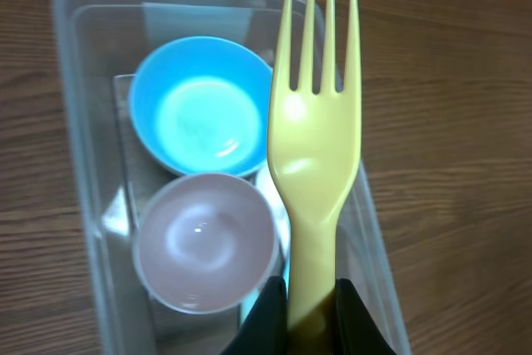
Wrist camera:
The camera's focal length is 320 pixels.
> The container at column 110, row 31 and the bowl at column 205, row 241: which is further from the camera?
That's the container.
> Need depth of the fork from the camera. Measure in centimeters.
The camera is 9.9 cm from the fork.
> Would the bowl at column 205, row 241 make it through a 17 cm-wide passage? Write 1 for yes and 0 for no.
1
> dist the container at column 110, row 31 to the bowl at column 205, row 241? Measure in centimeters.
Approximately 17.7 cm.
